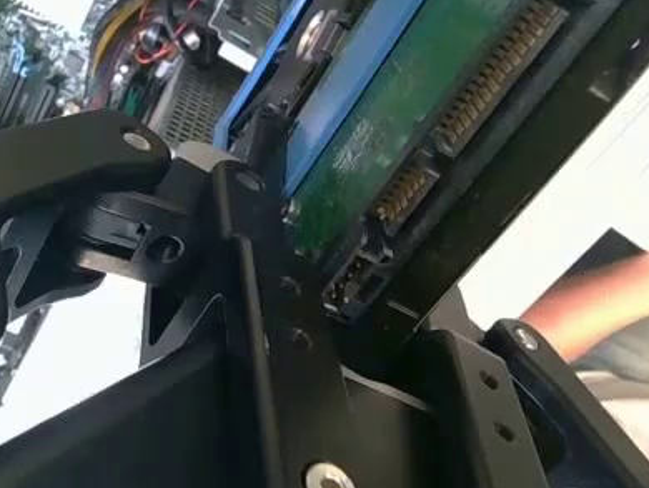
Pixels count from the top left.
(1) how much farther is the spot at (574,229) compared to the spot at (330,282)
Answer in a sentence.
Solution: It's 0.436 meters farther away.
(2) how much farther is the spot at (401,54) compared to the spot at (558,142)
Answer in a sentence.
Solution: It's 0.025 meters farther away.
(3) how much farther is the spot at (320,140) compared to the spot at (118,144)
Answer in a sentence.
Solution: It's 0.031 meters farther away.
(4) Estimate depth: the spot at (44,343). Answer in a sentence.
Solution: The depth is 0.564 meters.
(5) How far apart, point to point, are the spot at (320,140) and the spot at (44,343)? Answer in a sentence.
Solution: I'd say 0.506 meters.
